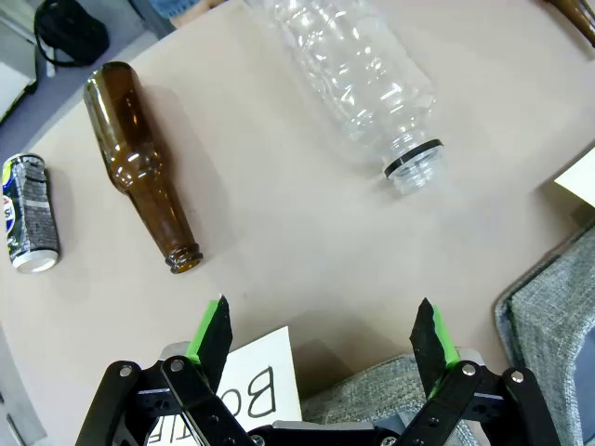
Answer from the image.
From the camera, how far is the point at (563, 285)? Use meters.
0.160 m
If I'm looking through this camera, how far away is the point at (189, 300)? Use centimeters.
25.6 cm
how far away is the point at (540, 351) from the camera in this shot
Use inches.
5.8 in
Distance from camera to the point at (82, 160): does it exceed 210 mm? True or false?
true
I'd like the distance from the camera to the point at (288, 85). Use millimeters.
258 mm
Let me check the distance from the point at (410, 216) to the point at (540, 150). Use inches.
5.1 in
